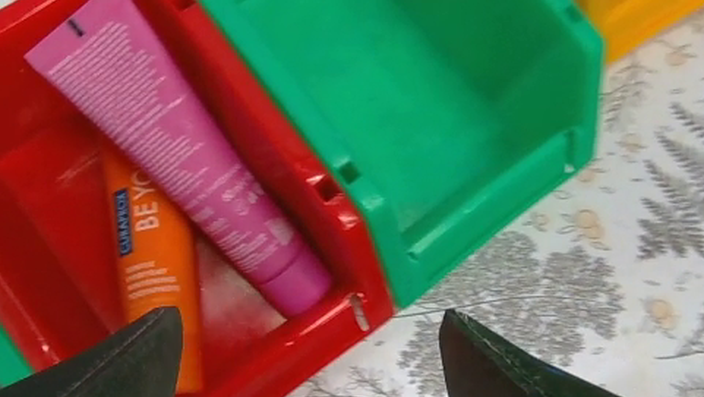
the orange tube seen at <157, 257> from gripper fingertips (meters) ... 0.11
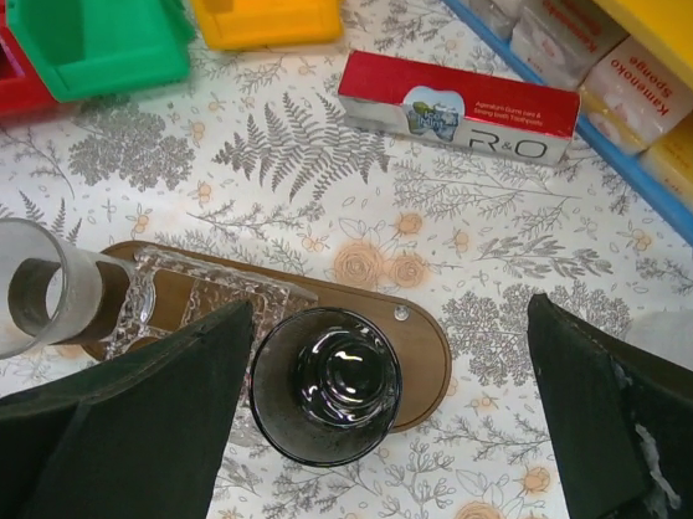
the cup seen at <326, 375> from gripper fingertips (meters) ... 0.17
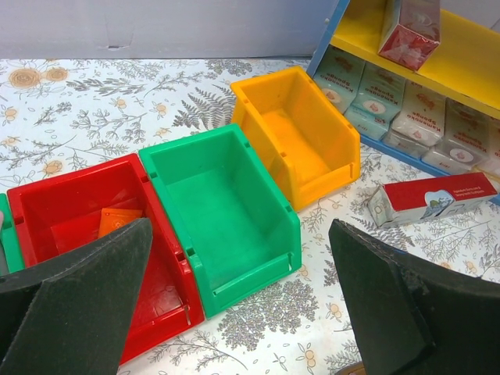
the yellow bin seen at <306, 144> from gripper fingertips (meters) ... 0.35
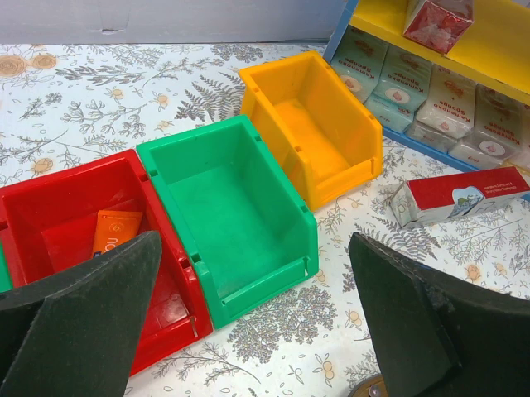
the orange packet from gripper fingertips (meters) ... 0.23
